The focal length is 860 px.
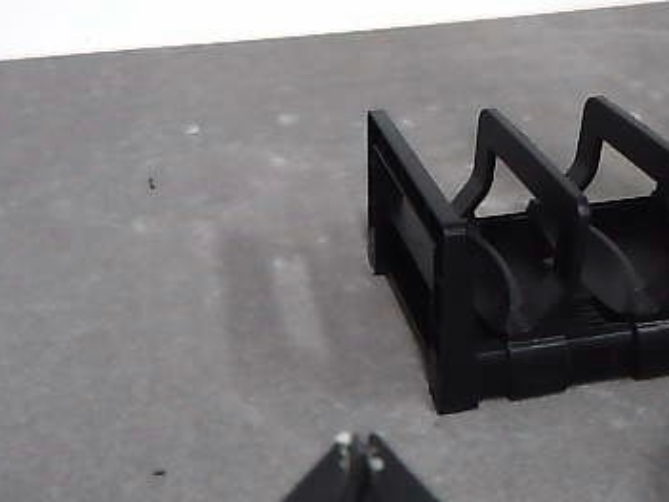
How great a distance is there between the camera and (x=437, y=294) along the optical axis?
11.88 inches

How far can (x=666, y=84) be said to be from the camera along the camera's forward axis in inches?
24.69

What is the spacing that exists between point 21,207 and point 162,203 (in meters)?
0.08

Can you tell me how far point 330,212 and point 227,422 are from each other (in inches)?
6.91

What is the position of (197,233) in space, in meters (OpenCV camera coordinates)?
(-0.071, -0.009, 0.453)

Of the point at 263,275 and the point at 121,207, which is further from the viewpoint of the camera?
the point at 121,207

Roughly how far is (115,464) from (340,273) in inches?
5.92

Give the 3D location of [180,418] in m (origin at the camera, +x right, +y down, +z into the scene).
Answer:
(-0.058, 0.063, 0.323)

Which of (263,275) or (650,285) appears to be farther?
(263,275)

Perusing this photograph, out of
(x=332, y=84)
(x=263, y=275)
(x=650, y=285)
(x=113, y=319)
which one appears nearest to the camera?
(x=650, y=285)

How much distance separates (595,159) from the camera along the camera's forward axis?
407 mm

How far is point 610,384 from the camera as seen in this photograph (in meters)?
0.33

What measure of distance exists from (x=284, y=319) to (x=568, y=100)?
0.33 meters

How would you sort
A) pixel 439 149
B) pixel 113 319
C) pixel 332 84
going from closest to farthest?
1. pixel 113 319
2. pixel 439 149
3. pixel 332 84

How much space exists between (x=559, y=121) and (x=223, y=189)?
233 millimetres

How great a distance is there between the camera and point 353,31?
2.536ft

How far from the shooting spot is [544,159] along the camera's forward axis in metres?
0.33

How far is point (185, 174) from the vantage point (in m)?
0.52

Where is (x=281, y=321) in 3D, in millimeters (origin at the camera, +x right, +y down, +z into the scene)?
(-23, 31, 379)

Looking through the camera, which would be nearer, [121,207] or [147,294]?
[147,294]

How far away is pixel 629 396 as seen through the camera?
0.33 metres

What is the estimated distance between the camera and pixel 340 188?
0.50 meters

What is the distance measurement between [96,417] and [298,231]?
0.16 metres
